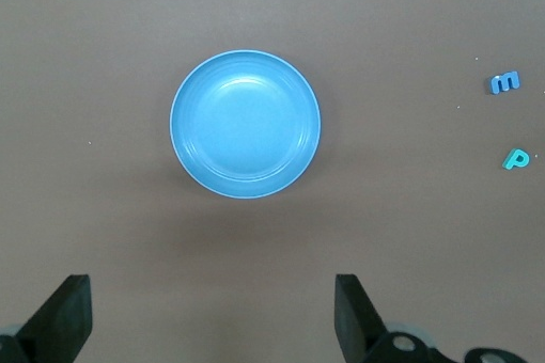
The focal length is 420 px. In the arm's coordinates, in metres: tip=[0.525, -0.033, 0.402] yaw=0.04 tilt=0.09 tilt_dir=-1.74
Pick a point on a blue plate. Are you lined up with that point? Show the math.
Blue plate: at (245, 114)
Going straight down, the gripper lands at: (238, 122)
Offset right in the picture ≈ 0.009 m
Offset up in the picture ≈ 0.011 m
Picture right, in the arm's axes = (cos(yaw), sin(yaw)) = (cos(0.04), sin(0.04)) = (0.999, 0.040)
Picture up, in the arm's axes = (-sin(yaw), cos(yaw)) = (-0.040, 0.999)
Move = offset right × picture right + offset up × picture up = 0.009 × (0.999, 0.040) + 0.011 × (-0.040, 0.999) = (0.009, 0.011) m
New position = tip + move = (0.525, -0.033) + (0.009, 0.011) = (0.534, -0.022) m
Distance to move = √(0.009² + 0.011²) = 0.014 m
Lined up (within 0.02 m)? 0.014 < 0.02, so yes
